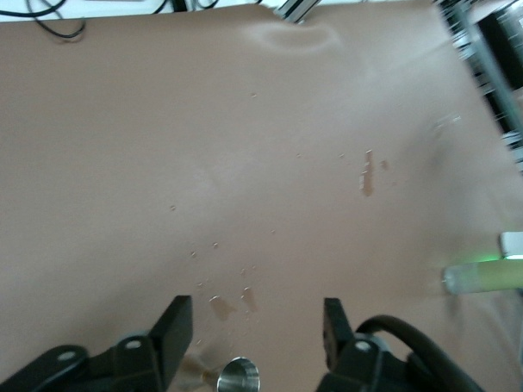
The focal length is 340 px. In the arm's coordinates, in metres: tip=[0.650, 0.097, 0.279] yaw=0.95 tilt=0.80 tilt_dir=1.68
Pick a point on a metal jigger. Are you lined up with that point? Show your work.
Metal jigger: at (236, 382)
Going straight down, the gripper lands at: (117, 335)
Offset right in the picture ≈ 0.097 m
Offset up in the picture ≈ -0.045 m
Picture right, in the arm's axes = (cos(yaw), sin(yaw)) = (cos(0.95), sin(0.95)) = (0.582, 0.813)
Picture up, in the arm's axes = (-sin(yaw), cos(yaw)) = (-0.813, 0.582)
Move = offset right × picture right + offset up × picture up = 0.097 × (0.582, 0.813) + (-0.045) × (-0.813, 0.582) = (0.093, 0.053) m
Goal = tip + move = (0.650, 0.097) + (0.093, 0.053) = (0.743, 0.150) m
Distance to move = √(0.093² + 0.053²) = 0.107 m
Lined up (within 0.02 m)? 0.107 ≥ 0.02, so no
